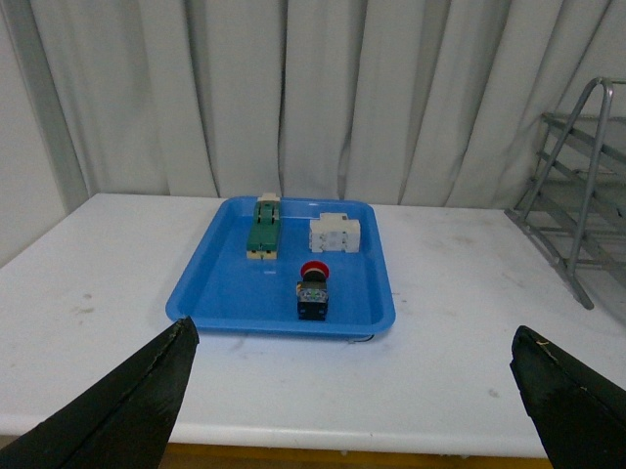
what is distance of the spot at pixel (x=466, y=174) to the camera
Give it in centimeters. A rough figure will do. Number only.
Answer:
70
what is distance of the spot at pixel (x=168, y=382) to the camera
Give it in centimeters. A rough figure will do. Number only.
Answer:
8
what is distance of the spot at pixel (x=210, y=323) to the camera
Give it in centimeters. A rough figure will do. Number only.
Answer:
43
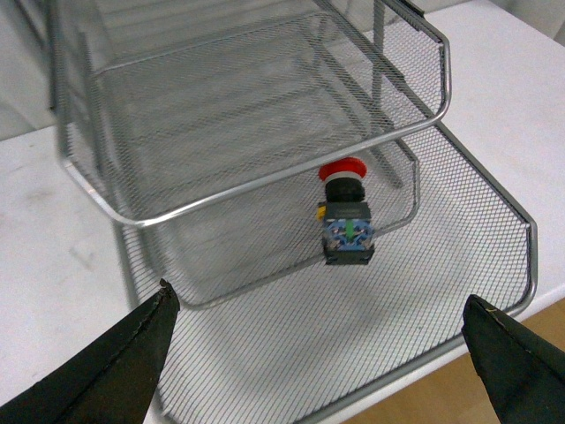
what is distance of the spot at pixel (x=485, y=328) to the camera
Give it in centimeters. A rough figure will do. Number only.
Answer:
9
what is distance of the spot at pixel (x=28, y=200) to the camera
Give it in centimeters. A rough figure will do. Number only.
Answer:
42
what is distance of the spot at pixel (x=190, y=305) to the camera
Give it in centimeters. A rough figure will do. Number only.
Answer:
33
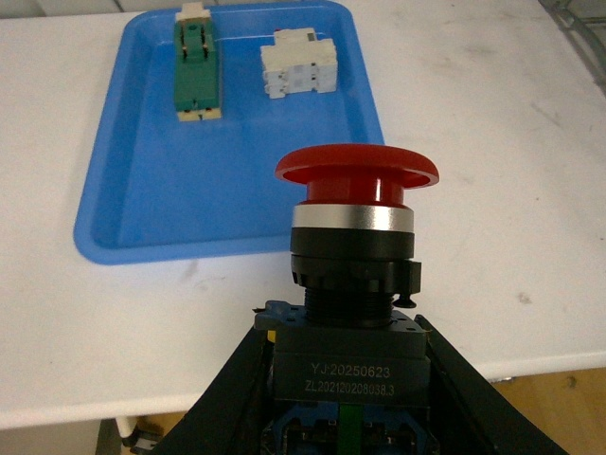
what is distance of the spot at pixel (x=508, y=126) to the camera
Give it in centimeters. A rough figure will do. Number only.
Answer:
39
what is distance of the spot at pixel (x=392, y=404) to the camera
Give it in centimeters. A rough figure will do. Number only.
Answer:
7
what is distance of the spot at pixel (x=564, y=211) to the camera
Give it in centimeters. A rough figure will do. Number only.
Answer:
34
